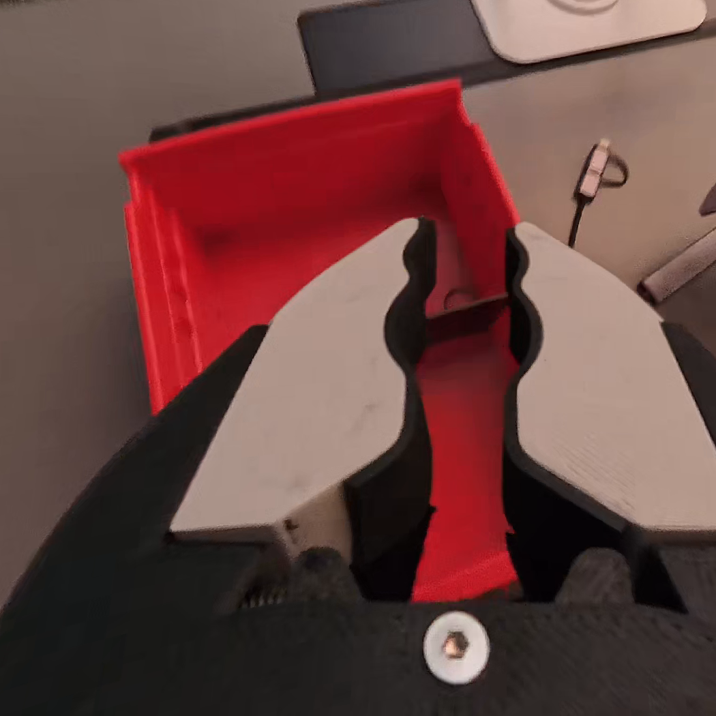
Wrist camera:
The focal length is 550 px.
Estimate the camera's range to the red bin at 300,177. Use inches. Reply in plain English.
=> 15.3 inches, roughly.
Compute the depth of the hub at 691,265 in camera coordinates. Use inches. Reply in plain English.
=> Somewhere near 15.1 inches.
Please report the distance between the lens and pixel 58,132. Use inches. Reply in plain English.
=> About 18.6 inches from the camera.
Pixel 446,408 nearer to the lens than pixel 220,476?
=> no
Work out how far pixel 21,529 is from the camera's viewpoint. Use inches. Reply in plain English.
=> I'd say 16.0 inches.
How far do you reckon the hub at 691,265 is from the red bin at 300,177? Use inches. Reply in plain English.
=> Estimated: 12.1 inches.
